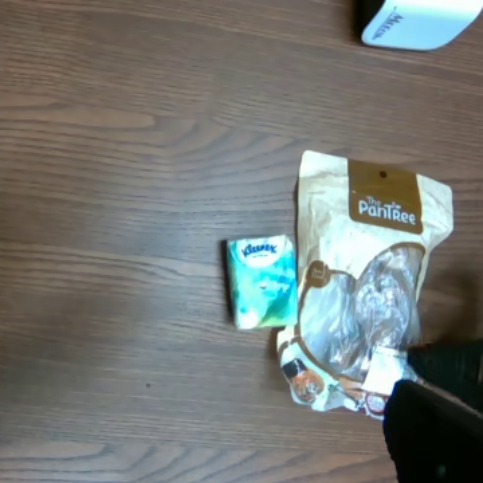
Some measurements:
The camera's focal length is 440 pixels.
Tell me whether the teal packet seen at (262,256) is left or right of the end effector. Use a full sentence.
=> The teal packet seen at (262,256) lies to the gripper's right.
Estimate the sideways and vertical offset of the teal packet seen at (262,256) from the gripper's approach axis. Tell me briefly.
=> Go 6.7cm to the right and 9.5cm down.
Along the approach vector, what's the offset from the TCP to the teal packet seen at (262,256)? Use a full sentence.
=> The along-axis distance from the fingertips to the teal packet seen at (262,256) works out to 24.4cm.
